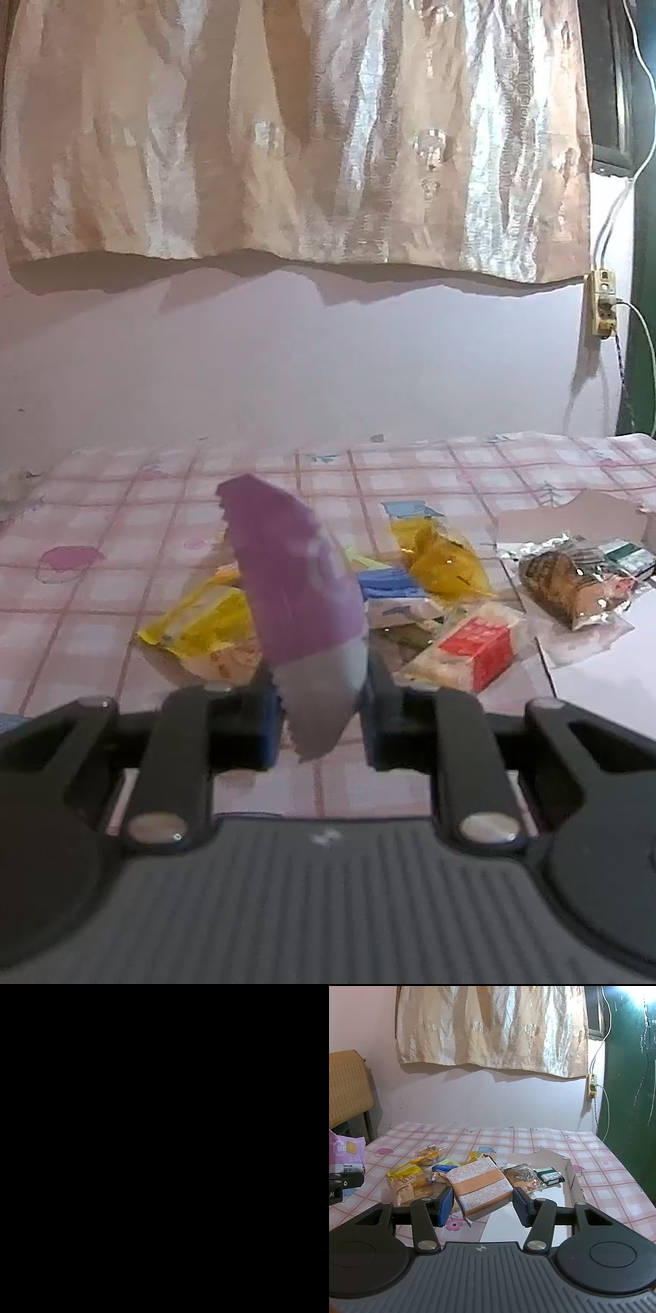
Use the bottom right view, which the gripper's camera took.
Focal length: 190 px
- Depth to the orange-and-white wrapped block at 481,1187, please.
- around 14.2 cm
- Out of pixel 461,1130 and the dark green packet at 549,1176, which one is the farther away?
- pixel 461,1130
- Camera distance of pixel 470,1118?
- around 123.4 cm
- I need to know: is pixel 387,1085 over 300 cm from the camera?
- no
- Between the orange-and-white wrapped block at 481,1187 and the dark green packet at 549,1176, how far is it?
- around 31.7 cm
